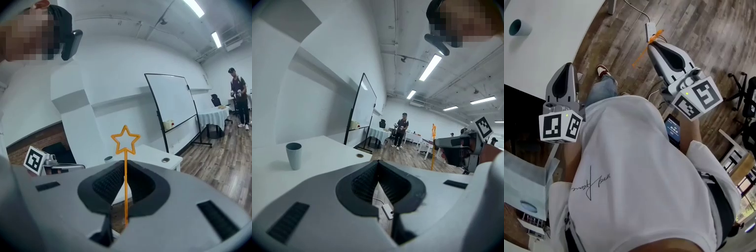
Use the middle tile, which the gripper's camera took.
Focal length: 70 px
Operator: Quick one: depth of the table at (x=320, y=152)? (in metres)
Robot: I'd say 0.44 meters.
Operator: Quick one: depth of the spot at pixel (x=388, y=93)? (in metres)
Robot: I'd say 4.87 meters.
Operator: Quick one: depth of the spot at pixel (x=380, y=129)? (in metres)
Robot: I'd say 2.68 meters.
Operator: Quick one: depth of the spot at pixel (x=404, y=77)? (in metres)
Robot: I'd say 2.95 meters.
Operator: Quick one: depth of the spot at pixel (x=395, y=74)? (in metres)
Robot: I'd say 2.87 meters.
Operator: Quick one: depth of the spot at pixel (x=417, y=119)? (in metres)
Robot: I'd say 4.80 meters.
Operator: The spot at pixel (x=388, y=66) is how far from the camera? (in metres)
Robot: Around 2.37 meters.
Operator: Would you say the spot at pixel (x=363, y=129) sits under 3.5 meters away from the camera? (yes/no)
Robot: Yes
